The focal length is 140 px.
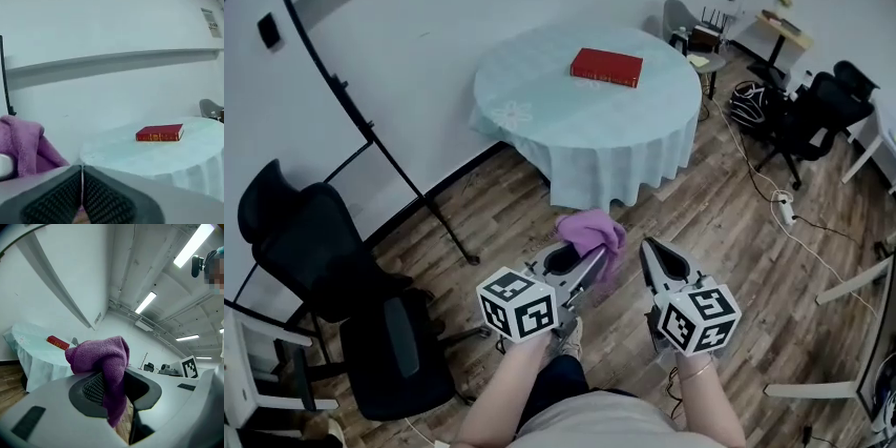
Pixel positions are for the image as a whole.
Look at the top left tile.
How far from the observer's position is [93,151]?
0.885 m

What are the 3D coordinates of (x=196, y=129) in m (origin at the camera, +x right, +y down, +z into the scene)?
(0.551, 0.119, 0.879)

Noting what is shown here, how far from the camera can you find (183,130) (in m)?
0.929

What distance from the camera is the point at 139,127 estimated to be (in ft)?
4.183

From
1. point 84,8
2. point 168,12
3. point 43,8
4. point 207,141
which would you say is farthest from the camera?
point 168,12

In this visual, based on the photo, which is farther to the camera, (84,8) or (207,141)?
(84,8)

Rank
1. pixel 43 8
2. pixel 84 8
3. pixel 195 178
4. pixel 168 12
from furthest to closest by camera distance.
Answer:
1. pixel 168 12
2. pixel 84 8
3. pixel 43 8
4. pixel 195 178

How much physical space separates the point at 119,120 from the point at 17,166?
4.399 feet

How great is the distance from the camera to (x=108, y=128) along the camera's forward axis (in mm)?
1404

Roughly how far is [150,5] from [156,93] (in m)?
1.069

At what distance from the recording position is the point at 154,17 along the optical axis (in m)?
1.442

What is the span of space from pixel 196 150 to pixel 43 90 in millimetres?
1203

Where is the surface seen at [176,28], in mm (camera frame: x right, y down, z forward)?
(863, -1033, 1572)

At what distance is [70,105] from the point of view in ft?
4.124

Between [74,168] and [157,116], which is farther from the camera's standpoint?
[157,116]

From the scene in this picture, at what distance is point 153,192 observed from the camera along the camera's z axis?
0.269ft

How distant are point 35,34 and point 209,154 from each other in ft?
4.672

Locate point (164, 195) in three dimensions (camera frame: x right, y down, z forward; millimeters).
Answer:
(33, 51, 80)

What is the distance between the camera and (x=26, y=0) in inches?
36.22

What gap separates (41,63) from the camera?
1012 millimetres

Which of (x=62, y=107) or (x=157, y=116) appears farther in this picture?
(x=157, y=116)

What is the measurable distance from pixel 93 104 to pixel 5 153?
123.3cm

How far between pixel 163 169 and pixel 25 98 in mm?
1176
